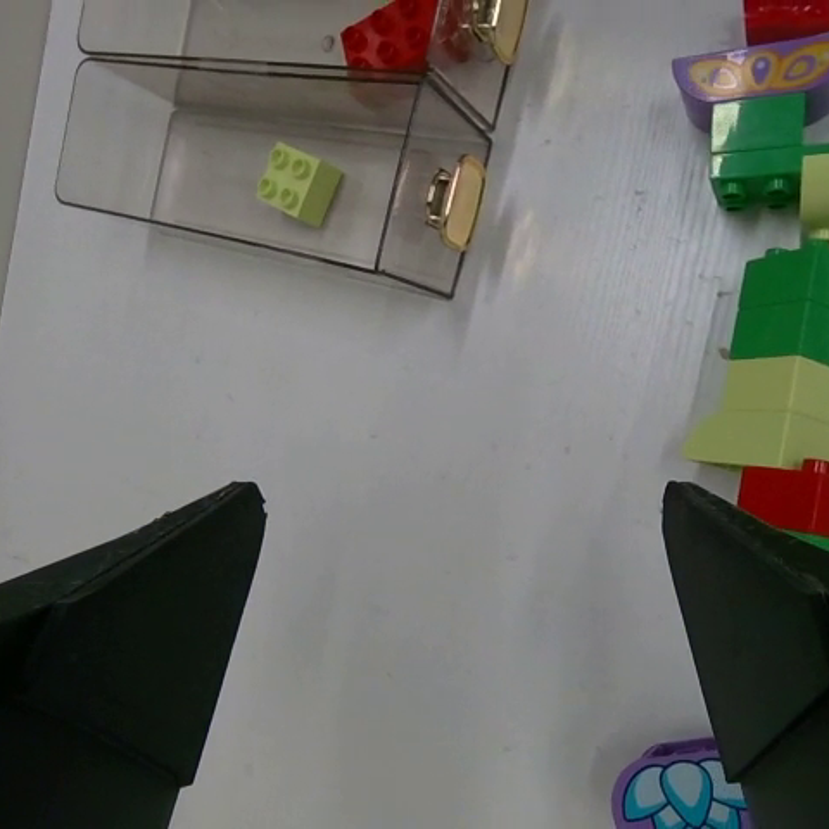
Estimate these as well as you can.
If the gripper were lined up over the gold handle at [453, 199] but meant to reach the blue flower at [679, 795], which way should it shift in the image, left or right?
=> right
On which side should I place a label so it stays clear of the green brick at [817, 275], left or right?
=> left
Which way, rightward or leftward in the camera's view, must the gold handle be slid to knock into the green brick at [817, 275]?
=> rightward
